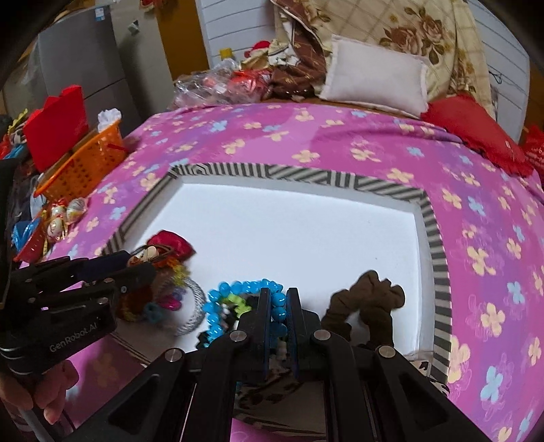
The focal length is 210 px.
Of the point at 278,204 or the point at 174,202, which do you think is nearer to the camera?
the point at 278,204

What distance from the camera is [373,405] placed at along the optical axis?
5.1 cm

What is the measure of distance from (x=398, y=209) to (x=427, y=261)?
0.077 metres

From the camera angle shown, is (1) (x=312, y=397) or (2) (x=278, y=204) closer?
(1) (x=312, y=397)

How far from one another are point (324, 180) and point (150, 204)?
0.222 metres

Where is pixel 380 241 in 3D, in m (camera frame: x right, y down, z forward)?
(0.105, 0.000, 0.188)

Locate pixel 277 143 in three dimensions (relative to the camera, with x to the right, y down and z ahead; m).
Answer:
(0.006, -0.163, 0.324)

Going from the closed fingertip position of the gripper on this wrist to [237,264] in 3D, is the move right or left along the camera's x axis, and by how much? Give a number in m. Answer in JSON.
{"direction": "left", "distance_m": 0.035}

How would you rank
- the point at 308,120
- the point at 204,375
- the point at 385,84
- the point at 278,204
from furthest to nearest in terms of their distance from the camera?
the point at 385,84
the point at 308,120
the point at 278,204
the point at 204,375

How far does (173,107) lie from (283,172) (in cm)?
87.2

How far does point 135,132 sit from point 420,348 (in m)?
0.858

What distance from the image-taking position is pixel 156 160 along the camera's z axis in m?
0.393

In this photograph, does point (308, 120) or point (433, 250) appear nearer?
point (433, 250)

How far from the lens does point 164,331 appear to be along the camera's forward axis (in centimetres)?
15.7

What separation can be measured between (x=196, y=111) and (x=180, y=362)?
809mm

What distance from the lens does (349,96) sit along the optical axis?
58.4cm

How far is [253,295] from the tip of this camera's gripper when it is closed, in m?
0.021

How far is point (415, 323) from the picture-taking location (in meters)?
0.134

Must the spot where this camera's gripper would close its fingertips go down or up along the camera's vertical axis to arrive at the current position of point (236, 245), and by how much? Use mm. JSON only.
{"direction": "up", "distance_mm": 32}

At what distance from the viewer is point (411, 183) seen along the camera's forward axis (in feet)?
0.799

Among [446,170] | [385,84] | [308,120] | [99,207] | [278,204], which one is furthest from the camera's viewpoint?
[385,84]

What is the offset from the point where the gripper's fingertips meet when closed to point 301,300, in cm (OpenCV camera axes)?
(2.1, 1.1, 3.5)

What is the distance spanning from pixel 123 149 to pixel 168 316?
21.32 inches

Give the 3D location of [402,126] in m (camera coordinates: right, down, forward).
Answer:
(0.257, -0.231, 0.316)

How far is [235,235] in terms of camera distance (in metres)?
0.215

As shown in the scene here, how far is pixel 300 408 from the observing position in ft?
0.329

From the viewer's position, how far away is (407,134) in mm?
328
